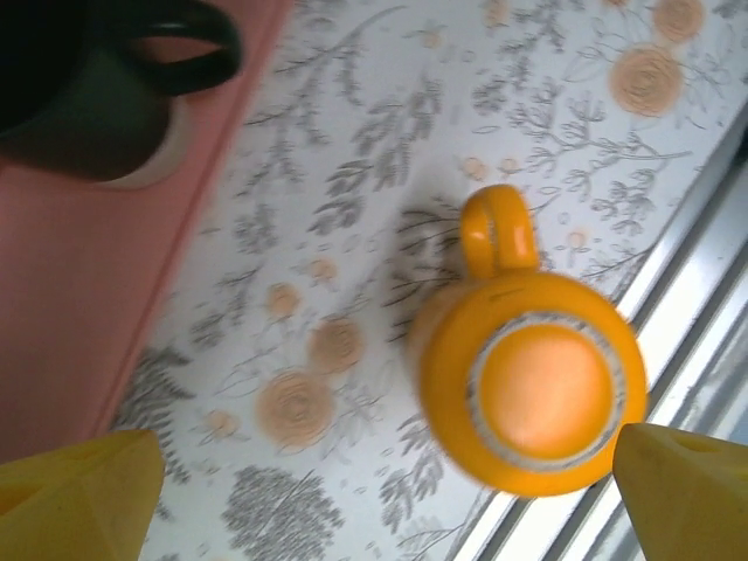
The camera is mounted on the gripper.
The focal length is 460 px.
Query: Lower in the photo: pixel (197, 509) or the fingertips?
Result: Pixel (197, 509).
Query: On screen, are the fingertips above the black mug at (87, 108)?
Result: No.
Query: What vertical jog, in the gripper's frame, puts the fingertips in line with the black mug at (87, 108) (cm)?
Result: Up by 5.8 cm.
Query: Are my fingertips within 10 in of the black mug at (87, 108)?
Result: Yes.
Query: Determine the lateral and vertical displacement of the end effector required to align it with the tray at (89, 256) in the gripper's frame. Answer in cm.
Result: Left by 15.8 cm, down by 2.2 cm.
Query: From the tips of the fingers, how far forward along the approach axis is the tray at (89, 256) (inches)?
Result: About 6.1 in.
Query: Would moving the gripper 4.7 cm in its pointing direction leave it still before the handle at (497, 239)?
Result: Yes.
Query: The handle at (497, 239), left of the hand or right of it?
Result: Right.
